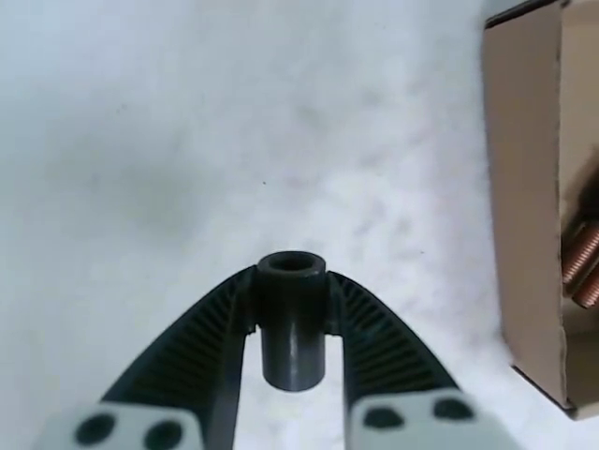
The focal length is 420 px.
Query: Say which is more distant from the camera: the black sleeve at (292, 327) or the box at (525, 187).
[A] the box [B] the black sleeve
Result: [A] the box
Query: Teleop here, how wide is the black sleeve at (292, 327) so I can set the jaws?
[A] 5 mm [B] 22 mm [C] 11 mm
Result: [B] 22 mm
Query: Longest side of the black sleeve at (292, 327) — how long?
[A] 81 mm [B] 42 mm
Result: [B] 42 mm
